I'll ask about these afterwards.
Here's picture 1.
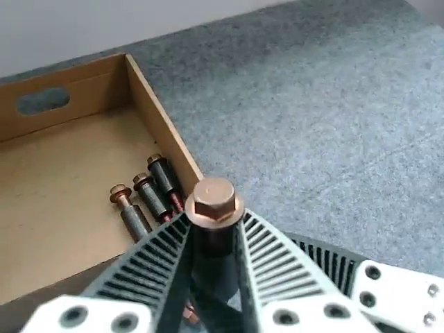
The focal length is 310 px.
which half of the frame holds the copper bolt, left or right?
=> left
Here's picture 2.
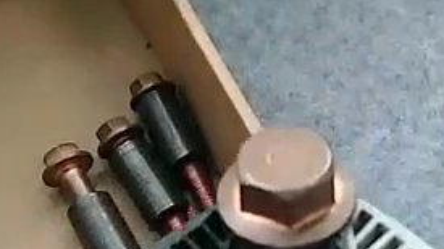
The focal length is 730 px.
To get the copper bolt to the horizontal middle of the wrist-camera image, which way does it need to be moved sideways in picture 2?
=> right
